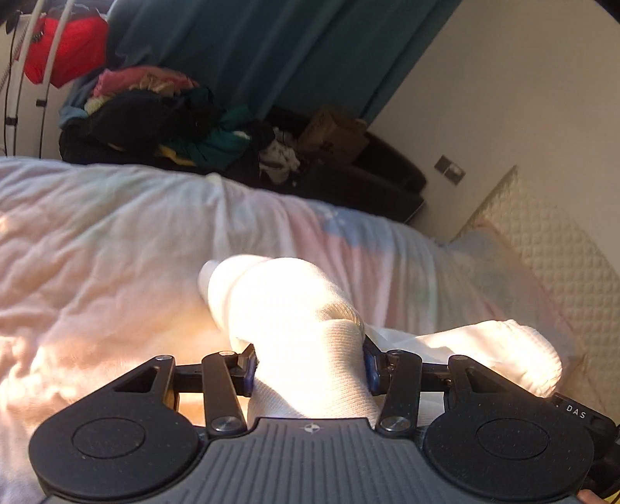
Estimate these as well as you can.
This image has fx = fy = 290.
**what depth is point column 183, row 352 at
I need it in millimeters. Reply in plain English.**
Measured from the camera, point column 183, row 352 is 218 millimeters away.

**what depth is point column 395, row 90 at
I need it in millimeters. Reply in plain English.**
Measured from the camera, point column 395, row 90 is 1444 millimeters away.

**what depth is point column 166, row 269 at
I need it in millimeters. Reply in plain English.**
Measured from the camera, point column 166, row 269 is 264 millimeters away.

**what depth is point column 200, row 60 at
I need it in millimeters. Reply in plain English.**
Measured from the camera, point column 200, row 60 is 927 millimeters away.

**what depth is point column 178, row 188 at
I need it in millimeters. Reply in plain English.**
Measured from the camera, point column 178, row 188 is 351 millimeters away.

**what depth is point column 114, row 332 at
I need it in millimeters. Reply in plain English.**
Measured from the camera, point column 114, row 332 is 192 millimeters away.

